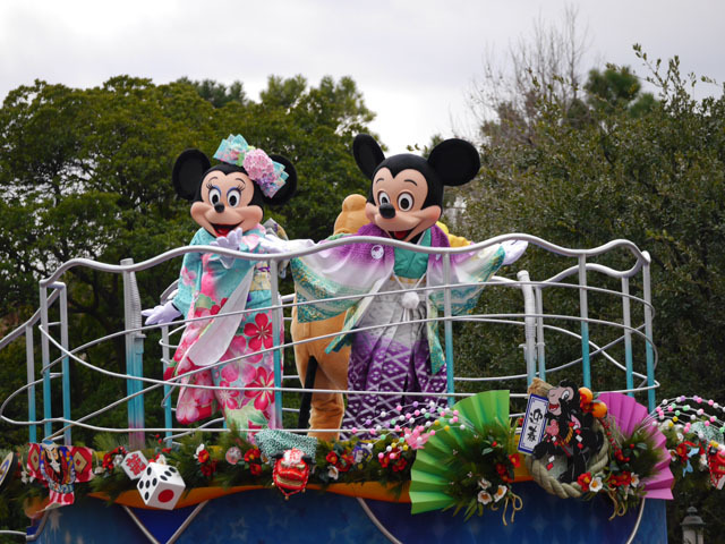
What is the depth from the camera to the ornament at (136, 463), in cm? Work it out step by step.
Edges: (126, 454), (142, 474)
Real span across the view ≈ 13.6 cm
Apparent span = √((142 - 126)² + (474 - 454)²) = 26 px
Focal length ≈ 3900 px
Depth = focal length · real span / apparent span = 3900 · 13.6 / 26 = 2040.0 cm
